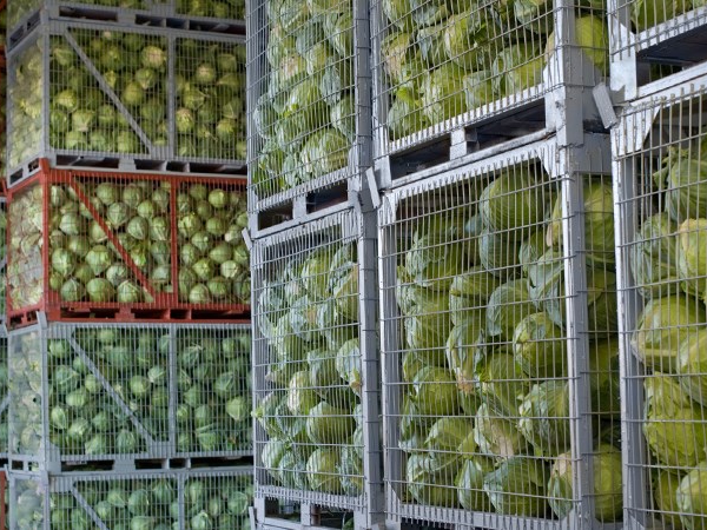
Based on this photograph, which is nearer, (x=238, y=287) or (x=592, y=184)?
(x=592, y=184)

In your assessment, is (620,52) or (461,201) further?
(461,201)

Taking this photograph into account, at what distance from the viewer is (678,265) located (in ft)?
11.9

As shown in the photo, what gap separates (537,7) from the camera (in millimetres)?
4334

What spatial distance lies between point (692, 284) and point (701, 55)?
85cm

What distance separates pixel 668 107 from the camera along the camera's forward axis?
3.82 m

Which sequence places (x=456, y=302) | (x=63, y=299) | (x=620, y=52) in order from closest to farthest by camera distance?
(x=620, y=52) < (x=456, y=302) < (x=63, y=299)

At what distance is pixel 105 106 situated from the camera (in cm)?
1015

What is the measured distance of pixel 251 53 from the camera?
270 inches

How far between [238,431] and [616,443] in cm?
667

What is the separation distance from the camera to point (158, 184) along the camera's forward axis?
1038cm

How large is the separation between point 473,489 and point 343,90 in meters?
2.10

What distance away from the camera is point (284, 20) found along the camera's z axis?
6.31 m

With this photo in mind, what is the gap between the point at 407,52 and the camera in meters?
5.21

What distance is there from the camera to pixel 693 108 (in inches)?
151

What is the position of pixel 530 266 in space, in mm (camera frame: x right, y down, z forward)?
(613, 6, 4283)

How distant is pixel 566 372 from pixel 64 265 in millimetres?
6494

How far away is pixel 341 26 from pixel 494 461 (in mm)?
2304

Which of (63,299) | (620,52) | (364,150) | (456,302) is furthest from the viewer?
(63,299)

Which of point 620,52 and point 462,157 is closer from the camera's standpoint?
point 620,52

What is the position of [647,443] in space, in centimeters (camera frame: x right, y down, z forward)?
(89, 54, 378)

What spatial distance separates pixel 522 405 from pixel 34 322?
266 inches

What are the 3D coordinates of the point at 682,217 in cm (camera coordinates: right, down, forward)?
(97, -14, 367)
